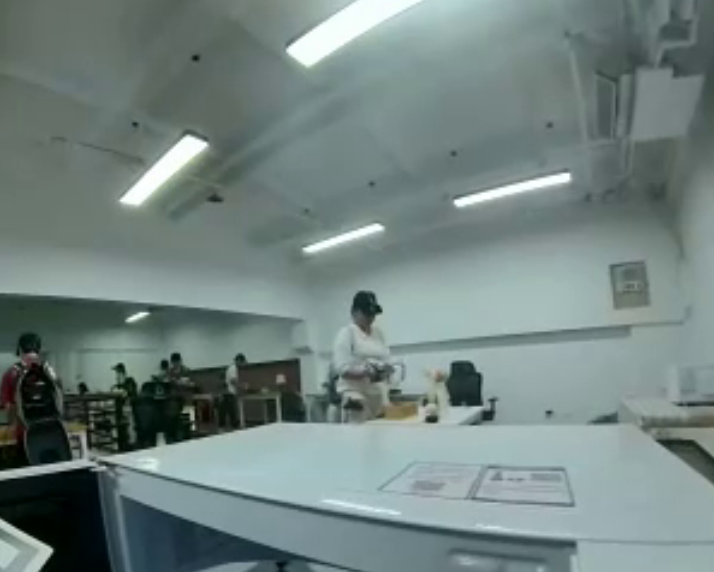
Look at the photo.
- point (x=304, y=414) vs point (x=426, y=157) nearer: point (x=426, y=157)
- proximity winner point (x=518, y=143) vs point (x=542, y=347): point (x=518, y=143)
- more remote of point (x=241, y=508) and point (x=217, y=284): point (x=217, y=284)
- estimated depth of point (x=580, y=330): 14.9 ft
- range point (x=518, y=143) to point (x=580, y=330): 7.9 ft
